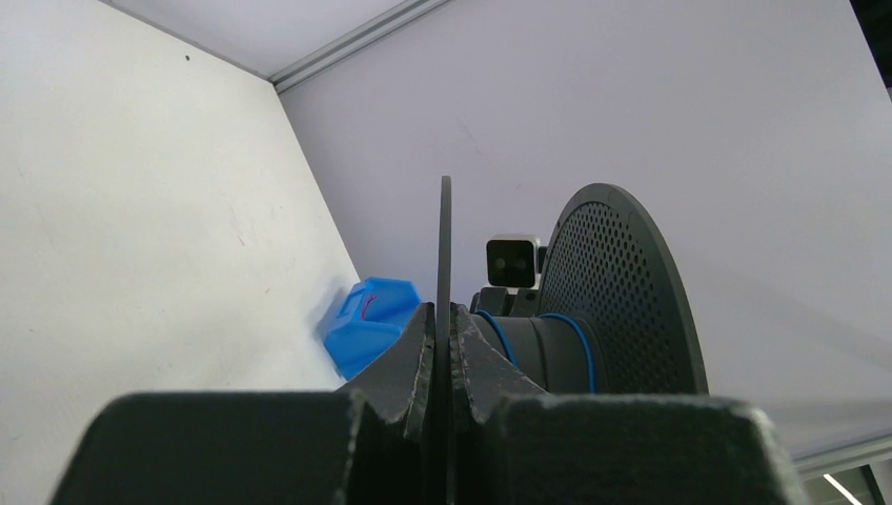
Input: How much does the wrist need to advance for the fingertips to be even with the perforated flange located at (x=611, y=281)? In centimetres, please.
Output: 2.8 centimeters in the pointing direction.
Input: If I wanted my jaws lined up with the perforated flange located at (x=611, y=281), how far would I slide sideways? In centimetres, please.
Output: Close to 6.5 centimeters right.
